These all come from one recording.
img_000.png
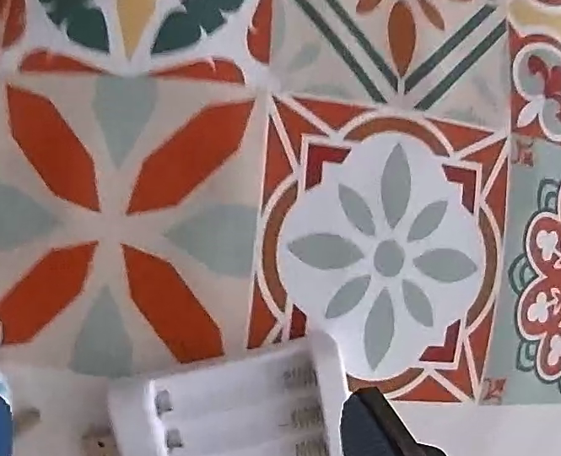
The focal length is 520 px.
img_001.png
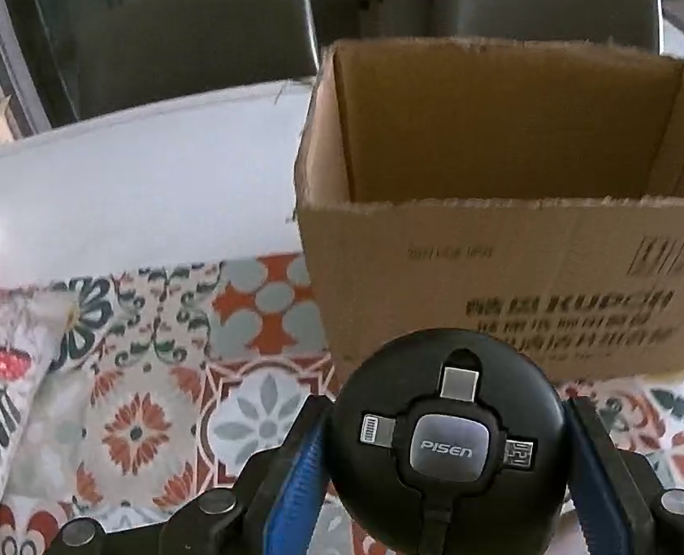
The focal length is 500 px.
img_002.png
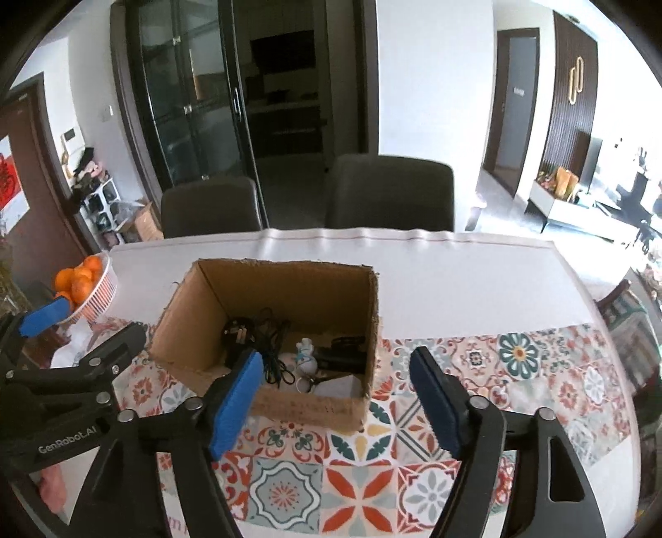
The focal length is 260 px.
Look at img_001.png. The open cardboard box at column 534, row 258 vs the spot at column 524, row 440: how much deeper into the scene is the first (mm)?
Approx. 95 mm.
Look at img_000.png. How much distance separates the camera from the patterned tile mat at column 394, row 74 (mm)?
Approx. 169 mm.
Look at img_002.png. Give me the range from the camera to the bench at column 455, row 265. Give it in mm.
Approx. 486 mm.
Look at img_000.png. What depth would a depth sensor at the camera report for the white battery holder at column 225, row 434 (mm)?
Approx. 158 mm.
